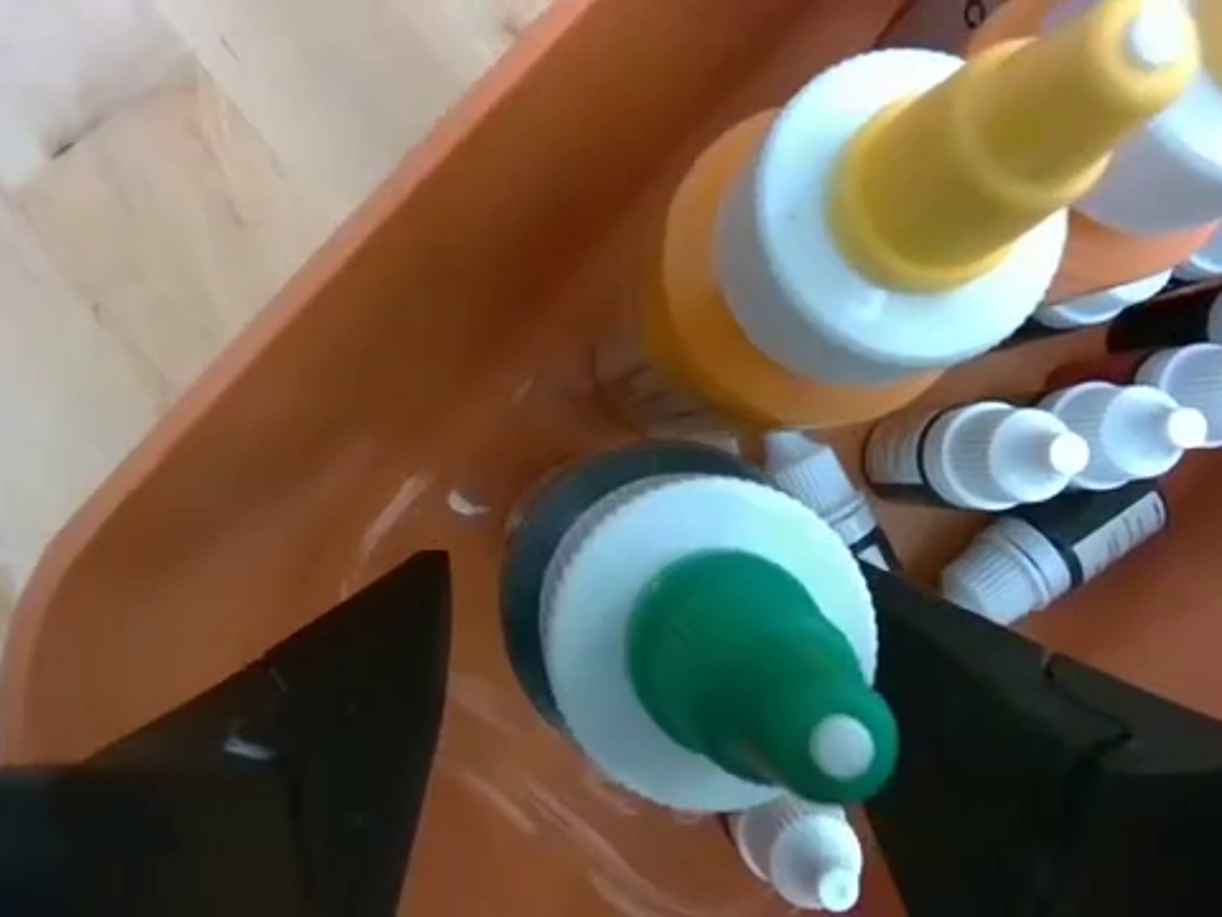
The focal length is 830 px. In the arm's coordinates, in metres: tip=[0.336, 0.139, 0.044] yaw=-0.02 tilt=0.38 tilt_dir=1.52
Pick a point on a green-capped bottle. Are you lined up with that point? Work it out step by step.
Green-capped bottle: pixel (714, 650)
Going straight down, the gripper lands at: (649, 596)
Error right in the image ≈ -0.002 m
Error up in the image ≈ 0.005 m (measured parallel to the ground, though from here the point appears below the landing spot)
Image right, in the arm's axes = (cos(yaw), sin(yaw)) = (cos(-0.02), sin(-0.02)) = (1.000, -0.020)
Image up, in the arm's axes = (-sin(yaw), cos(yaw)) = (0.020, 1.000)
Move = error right × image right + error up × image up = -0.002 × (1.000, -0.020) + 0.005 × (0.020, 1.000) = (-0.002, 0.005) m
Goal = tip + move = (0.336, 0.139) + (-0.002, 0.005) = (0.334, 0.144) m
Length of the move = √((-0.002)² + 0.005²) = 0.005 m
Lined up (within 0.02 m)? 0.005 < 0.02, so yes
